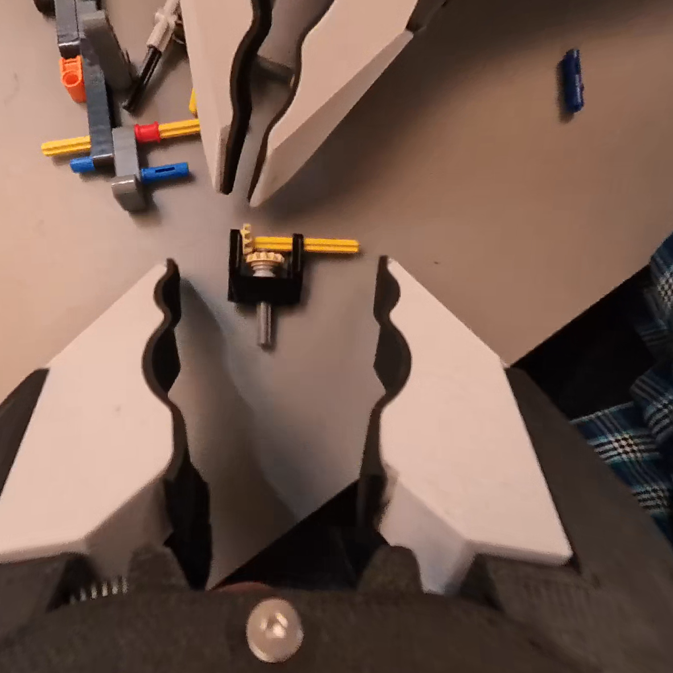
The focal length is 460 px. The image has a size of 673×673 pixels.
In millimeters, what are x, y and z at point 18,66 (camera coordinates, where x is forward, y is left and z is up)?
(153, 122, 103)

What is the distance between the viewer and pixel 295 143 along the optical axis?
127 millimetres

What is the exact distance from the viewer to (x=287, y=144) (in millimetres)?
126

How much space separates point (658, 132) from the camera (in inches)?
7.17

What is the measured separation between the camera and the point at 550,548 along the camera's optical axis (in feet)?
0.22

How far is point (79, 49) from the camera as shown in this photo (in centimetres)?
15.0

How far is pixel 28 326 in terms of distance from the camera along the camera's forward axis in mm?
140

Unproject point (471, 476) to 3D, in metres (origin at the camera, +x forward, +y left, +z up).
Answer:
(0.074, -0.019, -0.021)

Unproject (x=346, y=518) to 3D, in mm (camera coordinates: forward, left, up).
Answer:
(149, -1, -56)

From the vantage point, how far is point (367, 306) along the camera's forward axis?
0.16 metres

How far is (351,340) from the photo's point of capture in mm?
154

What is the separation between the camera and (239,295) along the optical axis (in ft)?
0.47
